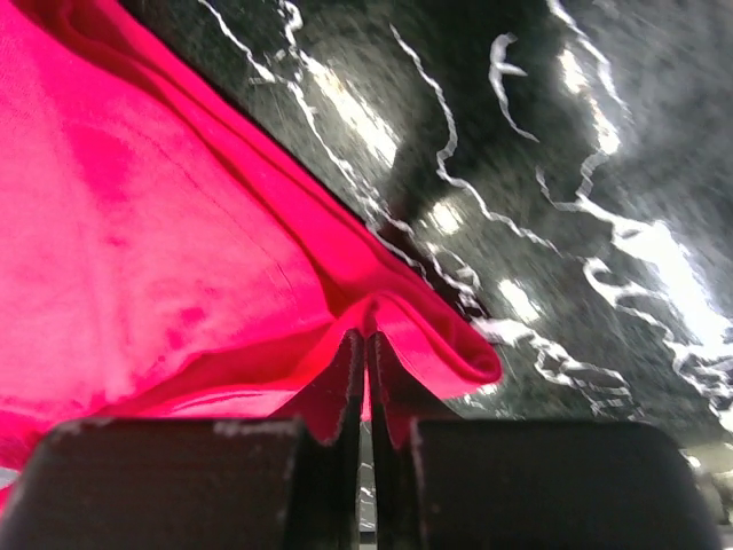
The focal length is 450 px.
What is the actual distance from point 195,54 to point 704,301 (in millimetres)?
174

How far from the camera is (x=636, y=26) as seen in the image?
0.314 ft

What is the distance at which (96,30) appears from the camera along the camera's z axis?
11.6cm

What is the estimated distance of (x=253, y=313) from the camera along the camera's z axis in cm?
19.0

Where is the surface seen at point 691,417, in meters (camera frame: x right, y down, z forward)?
(0.143, 0.061, 0.198)

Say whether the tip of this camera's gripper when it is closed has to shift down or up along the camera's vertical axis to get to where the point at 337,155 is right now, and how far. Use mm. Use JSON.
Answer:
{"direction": "up", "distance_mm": 57}

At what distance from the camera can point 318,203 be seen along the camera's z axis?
14.6 cm

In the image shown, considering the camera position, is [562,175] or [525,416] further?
[525,416]

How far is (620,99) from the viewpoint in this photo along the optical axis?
0.107m

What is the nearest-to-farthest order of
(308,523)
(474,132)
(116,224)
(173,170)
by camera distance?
(308,523), (474,132), (173,170), (116,224)

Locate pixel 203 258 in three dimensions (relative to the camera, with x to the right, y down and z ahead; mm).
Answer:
(-65, -8, 174)

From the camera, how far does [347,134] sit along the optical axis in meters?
0.129

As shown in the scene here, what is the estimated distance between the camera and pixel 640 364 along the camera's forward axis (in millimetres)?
178

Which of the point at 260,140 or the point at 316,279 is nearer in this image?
the point at 260,140

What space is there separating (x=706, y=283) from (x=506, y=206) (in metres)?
0.070

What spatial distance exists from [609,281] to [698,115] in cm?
5.9

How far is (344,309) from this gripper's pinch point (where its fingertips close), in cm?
3.3

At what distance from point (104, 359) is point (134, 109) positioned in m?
0.172

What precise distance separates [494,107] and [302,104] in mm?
52

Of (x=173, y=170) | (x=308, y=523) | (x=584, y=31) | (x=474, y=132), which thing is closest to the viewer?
(x=308, y=523)

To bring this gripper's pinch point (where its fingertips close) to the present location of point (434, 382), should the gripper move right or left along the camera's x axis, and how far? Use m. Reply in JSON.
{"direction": "right", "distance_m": 0.028}

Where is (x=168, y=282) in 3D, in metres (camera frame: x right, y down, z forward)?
(-0.085, 0.001, 0.188)

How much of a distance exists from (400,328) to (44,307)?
186 mm

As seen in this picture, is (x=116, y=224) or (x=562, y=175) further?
(x=116, y=224)

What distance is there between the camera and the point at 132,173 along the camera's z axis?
0.481 ft

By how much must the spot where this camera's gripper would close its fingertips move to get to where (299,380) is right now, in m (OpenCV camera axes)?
(-0.029, 0.024, 0.042)

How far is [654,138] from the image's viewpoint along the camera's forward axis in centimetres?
11.2
